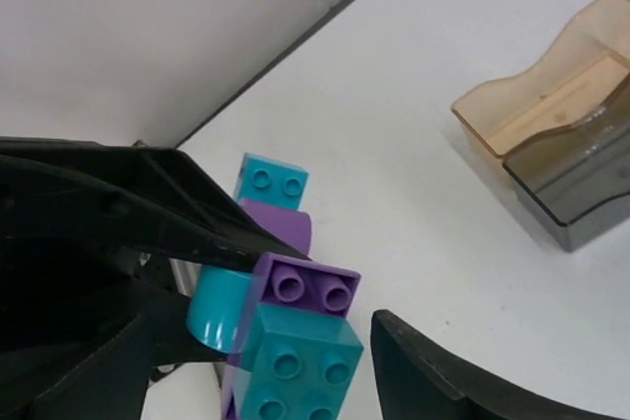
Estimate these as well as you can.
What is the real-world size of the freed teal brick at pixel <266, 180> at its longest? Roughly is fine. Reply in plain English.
In real life, the freed teal brick at pixel <266, 180> is about 0.03 metres long.
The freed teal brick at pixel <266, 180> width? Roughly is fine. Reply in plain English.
For the freed teal brick at pixel <266, 180>, the width is 0.02 metres.
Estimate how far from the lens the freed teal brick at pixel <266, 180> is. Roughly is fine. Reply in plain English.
In this image, the depth of the freed teal brick at pixel <266, 180> is roughly 0.23 metres.
